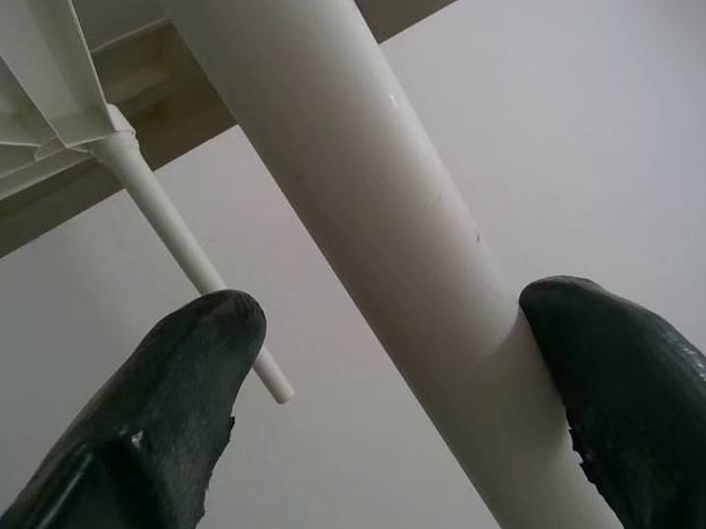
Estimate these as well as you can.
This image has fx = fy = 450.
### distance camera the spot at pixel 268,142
76 mm

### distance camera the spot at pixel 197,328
74 mm

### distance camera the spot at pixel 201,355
71 mm

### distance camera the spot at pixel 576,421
78 mm

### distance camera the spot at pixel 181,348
69 mm

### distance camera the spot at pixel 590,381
74 mm

